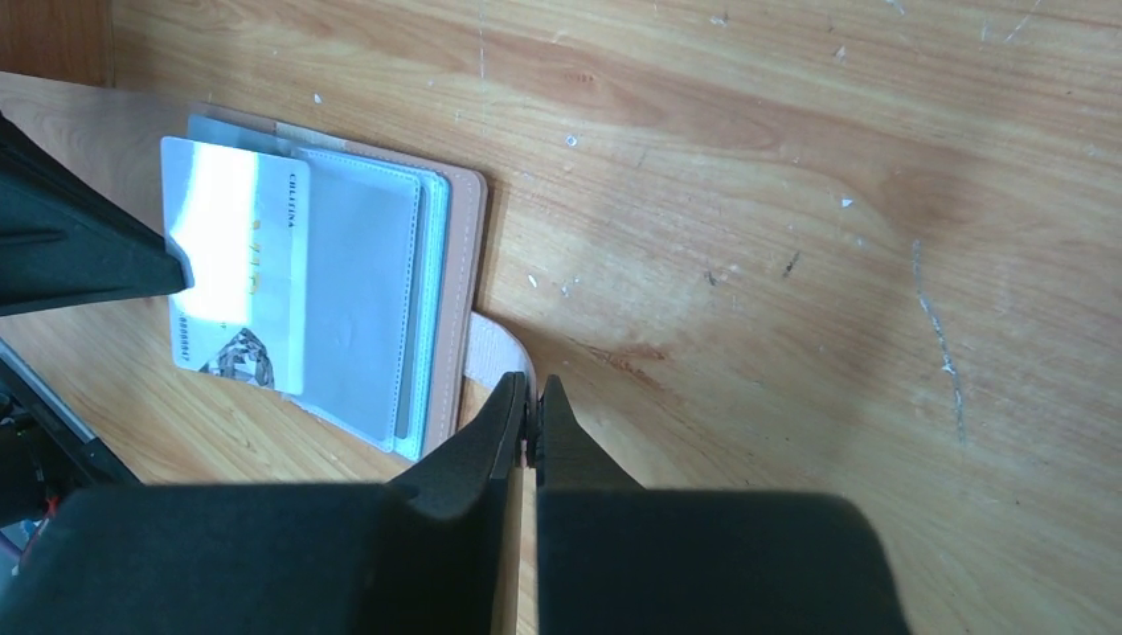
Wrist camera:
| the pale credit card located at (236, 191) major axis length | 8.6 cm |
